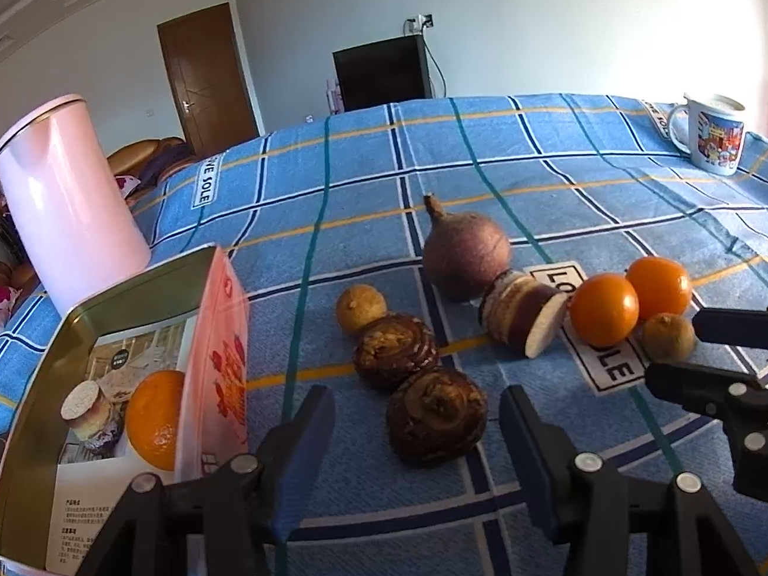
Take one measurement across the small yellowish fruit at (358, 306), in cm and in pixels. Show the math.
Physical span ~ 2.6 cm
Endpoints: (336, 321), (380, 292)
Span in the image = sqrt((380 - 336)**2 + (321 - 292)**2) = 53 px
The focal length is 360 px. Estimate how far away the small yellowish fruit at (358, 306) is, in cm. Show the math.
Depth = focal length * physical span / span in the image = 360 * 2.6 / 53 = 17.7 cm
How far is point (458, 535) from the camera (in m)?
0.104
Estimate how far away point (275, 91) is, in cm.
304.9
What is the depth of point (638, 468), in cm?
11.0
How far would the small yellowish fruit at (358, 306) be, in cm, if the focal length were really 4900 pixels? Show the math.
Depth = focal length * physical span / span in the image = 4900 * 2.6 / 53 = 240.4 cm
